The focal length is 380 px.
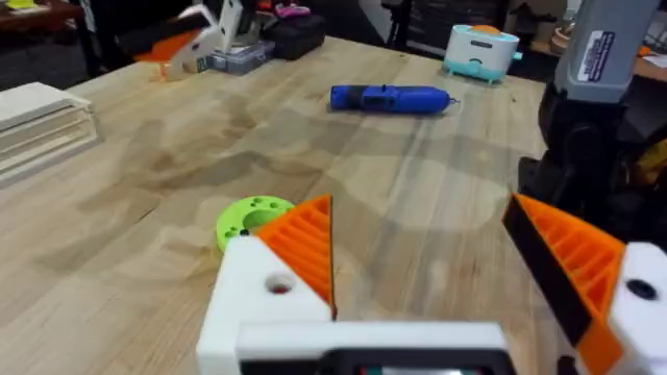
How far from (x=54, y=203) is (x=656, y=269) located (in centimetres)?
48.5

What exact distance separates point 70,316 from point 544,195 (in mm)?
486

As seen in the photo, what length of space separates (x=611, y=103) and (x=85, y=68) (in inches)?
114.71

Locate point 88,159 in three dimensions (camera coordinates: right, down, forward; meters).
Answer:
(-0.298, -0.039, 0.465)

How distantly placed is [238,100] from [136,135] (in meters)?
0.176

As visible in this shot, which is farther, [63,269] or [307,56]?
[307,56]

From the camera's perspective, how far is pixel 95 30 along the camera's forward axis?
243.5 cm

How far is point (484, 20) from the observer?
1.670 metres

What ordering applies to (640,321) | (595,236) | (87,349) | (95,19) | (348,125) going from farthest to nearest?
1. (95,19)
2. (348,125)
3. (87,349)
4. (595,236)
5. (640,321)

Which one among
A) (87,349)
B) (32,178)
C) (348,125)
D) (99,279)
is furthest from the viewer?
(348,125)

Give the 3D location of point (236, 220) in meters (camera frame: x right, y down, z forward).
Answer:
(-0.094, 0.029, 0.377)

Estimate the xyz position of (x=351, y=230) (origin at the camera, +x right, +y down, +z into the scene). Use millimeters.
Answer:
(23, 43, 411)

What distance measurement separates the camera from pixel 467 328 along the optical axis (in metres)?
0.112

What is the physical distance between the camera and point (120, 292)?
1.059 feet

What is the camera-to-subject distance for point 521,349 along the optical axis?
1.041 feet

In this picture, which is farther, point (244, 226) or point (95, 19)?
point (95, 19)

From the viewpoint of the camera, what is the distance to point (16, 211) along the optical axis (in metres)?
0.385

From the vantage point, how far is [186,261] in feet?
1.167

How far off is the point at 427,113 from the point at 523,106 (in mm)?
220

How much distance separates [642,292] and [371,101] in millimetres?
534

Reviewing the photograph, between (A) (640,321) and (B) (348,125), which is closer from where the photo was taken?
(A) (640,321)

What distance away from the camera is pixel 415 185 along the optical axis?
48.8 cm

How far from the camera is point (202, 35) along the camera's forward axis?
1.224 feet
